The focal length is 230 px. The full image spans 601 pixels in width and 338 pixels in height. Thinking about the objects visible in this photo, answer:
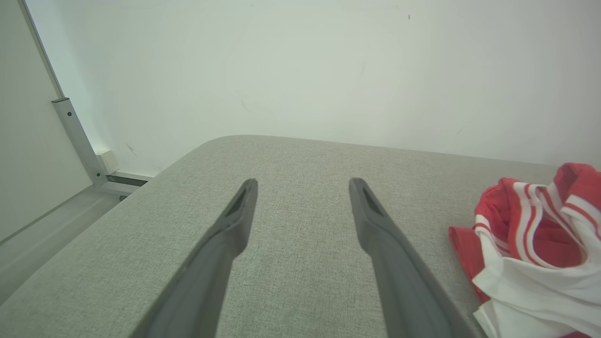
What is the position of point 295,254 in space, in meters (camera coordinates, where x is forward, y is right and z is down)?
(0.234, -0.006, 0.077)

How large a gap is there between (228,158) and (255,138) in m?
0.10

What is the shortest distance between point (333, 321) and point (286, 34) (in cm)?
61.1

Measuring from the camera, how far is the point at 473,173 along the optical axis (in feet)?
1.20

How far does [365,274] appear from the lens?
0.22m

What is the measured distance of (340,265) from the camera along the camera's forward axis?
225 millimetres

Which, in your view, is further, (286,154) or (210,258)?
(286,154)

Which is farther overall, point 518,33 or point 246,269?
point 518,33

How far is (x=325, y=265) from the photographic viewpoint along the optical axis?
0.23m

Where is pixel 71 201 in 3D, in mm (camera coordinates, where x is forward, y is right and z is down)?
(758, -802, 78)

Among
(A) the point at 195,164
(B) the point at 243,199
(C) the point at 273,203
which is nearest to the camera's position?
(B) the point at 243,199

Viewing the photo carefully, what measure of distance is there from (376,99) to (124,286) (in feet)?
2.01

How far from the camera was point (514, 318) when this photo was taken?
16.3 centimetres

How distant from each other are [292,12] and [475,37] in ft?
1.39

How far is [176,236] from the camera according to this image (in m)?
0.26

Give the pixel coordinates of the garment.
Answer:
(535, 239)

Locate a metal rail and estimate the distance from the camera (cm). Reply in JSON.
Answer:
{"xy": [77, 141], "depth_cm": 79.1}

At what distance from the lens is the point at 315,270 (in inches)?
8.65

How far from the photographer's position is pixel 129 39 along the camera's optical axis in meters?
0.64
